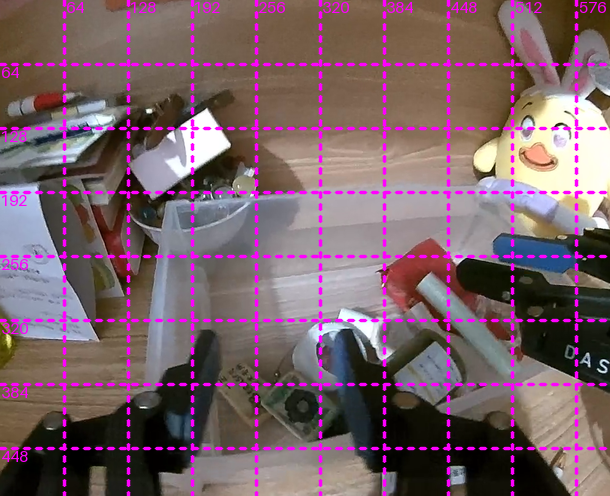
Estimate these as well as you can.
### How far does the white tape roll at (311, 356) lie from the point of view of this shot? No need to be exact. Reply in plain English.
About 170 mm from the camera.

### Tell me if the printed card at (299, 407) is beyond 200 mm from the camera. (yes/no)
no

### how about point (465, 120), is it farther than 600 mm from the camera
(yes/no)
no

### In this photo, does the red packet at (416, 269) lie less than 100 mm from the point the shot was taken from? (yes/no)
no

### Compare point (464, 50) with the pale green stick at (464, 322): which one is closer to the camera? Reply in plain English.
The pale green stick at (464, 322), by the look of it.

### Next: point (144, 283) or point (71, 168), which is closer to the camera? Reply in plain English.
Point (71, 168) is closer to the camera.

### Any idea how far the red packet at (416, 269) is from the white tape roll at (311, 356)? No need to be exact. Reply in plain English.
Approximately 112 mm.

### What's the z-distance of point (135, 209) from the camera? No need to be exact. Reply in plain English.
Somewhere near 227 mm.

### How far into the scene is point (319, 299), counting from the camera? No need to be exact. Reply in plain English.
Estimated at 247 mm.

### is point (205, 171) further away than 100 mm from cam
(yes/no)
yes

